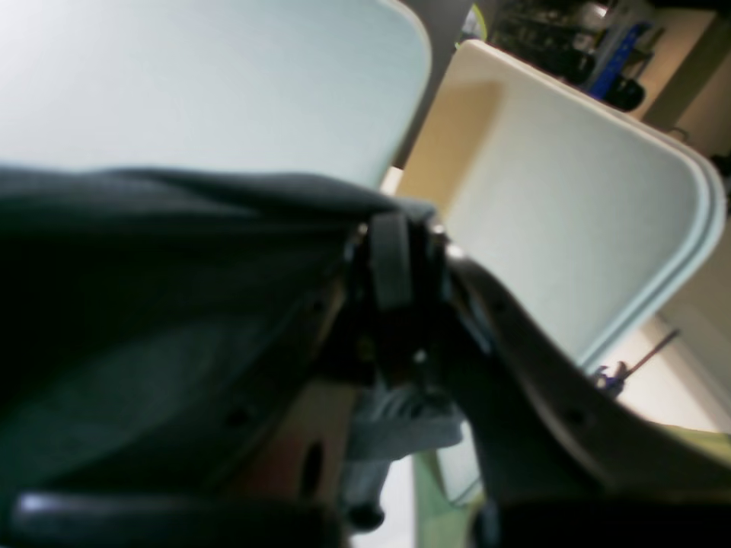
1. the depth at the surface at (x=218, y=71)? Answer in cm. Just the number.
51.2
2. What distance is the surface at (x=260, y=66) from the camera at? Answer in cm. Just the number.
50.8
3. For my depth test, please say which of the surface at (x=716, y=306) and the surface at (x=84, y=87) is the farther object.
surface at (x=716, y=306)
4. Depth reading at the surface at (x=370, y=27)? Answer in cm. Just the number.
48.6
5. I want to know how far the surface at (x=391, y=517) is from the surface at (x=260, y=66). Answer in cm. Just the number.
55.1
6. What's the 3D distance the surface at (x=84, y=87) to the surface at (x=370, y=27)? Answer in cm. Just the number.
34.1
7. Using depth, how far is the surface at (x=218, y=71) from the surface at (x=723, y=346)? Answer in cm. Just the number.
129.9
